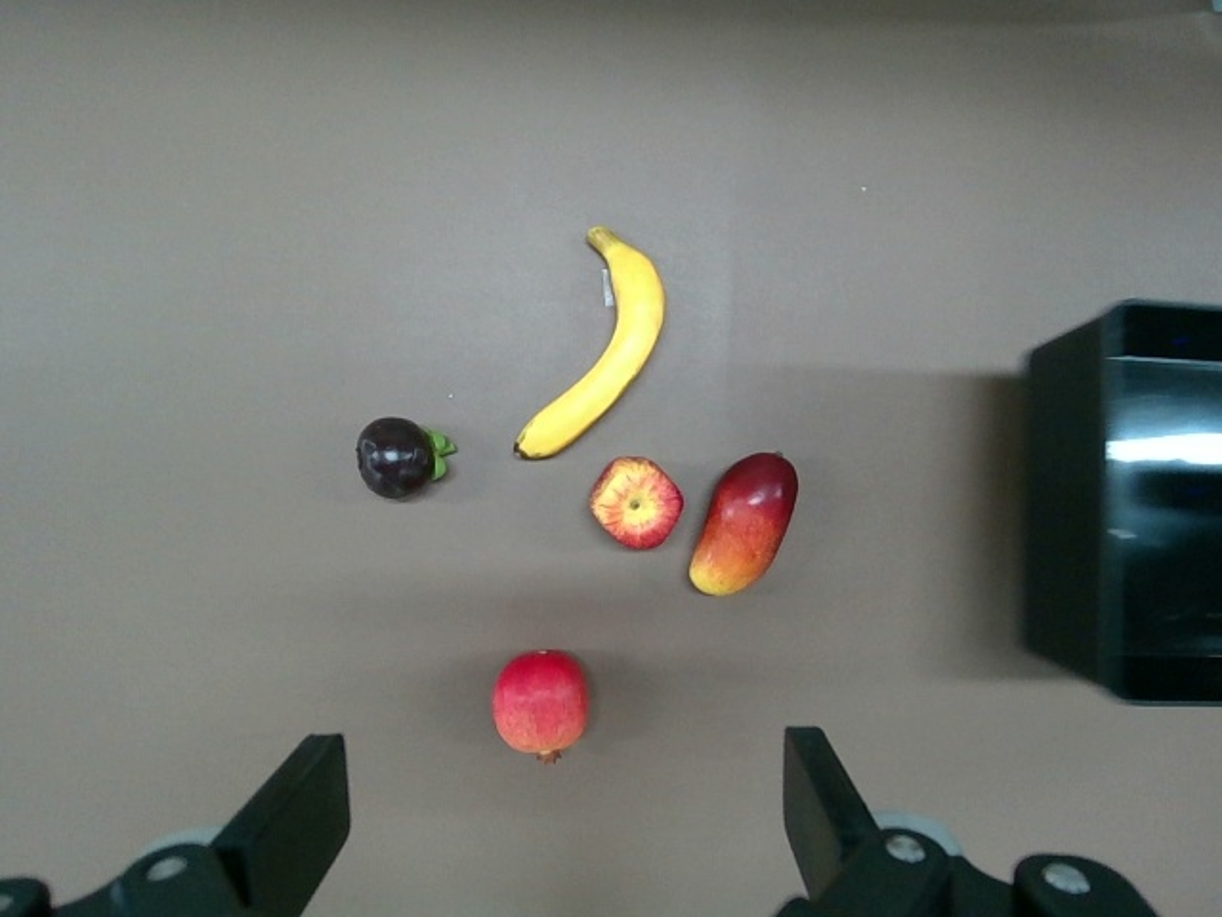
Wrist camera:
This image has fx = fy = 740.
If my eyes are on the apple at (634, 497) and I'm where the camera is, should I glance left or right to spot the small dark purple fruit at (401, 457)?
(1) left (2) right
(1)
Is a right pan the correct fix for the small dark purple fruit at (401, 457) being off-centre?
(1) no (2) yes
(1)
